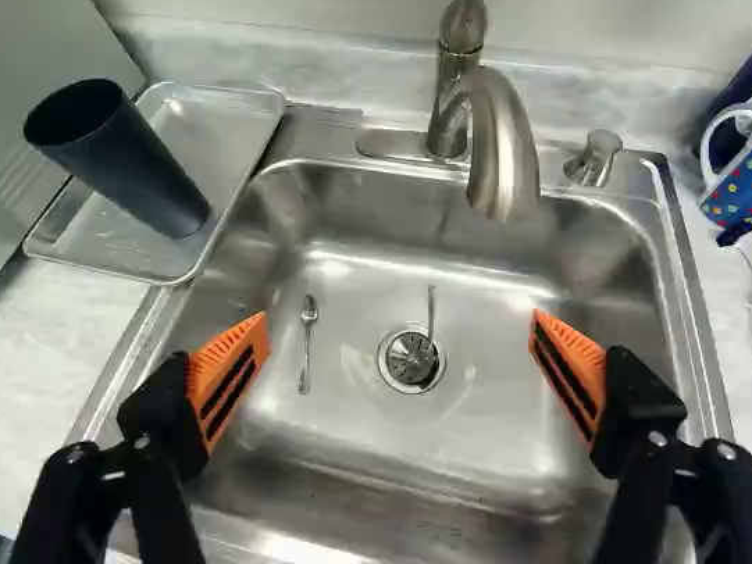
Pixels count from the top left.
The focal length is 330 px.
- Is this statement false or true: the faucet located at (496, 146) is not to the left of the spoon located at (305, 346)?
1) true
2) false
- 1
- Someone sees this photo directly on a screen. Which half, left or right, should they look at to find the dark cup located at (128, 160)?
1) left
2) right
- 1
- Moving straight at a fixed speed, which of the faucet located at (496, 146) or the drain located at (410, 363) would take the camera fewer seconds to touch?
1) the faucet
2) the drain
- 1
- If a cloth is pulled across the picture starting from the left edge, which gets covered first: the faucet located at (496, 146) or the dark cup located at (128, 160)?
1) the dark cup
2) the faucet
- 1
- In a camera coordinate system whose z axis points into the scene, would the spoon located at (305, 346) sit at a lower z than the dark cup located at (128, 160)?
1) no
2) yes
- 1
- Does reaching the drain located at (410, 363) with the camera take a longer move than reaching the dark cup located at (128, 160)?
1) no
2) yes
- 2
